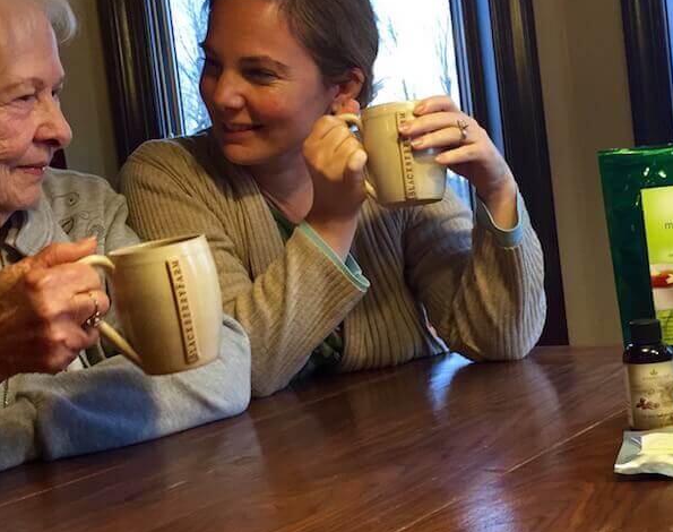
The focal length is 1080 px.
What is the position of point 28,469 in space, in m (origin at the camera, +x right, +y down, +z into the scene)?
(-0.33, 0.21, 1.15)

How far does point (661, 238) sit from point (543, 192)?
1435 mm

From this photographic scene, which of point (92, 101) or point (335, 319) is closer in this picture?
point (335, 319)

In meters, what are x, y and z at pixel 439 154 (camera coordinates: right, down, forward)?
(0.12, -0.13, 1.30)

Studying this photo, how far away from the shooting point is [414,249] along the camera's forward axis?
1729 millimetres

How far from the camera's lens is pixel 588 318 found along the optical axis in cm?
241

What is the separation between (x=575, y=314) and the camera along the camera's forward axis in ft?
7.94

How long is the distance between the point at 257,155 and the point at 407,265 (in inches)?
12.3

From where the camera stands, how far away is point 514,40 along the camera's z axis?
2.40 metres

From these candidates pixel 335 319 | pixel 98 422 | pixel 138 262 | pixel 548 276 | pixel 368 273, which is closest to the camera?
pixel 138 262

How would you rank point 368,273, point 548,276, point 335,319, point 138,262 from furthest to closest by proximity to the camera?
1. point 548,276
2. point 368,273
3. point 335,319
4. point 138,262

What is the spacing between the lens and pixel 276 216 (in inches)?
66.7

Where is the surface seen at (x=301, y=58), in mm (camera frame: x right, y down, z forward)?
(-53, -317, 1646)

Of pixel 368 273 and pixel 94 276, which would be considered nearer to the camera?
pixel 94 276

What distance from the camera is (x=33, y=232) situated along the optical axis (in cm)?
145

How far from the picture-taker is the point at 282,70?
64.1 inches

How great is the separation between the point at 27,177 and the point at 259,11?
0.45m

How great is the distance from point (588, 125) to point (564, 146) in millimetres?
73

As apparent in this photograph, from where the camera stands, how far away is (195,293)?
996 mm

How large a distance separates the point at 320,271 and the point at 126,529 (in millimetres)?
624

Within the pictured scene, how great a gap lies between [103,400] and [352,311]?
504mm

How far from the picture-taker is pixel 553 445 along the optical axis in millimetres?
918

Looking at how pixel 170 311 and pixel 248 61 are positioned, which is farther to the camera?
pixel 248 61
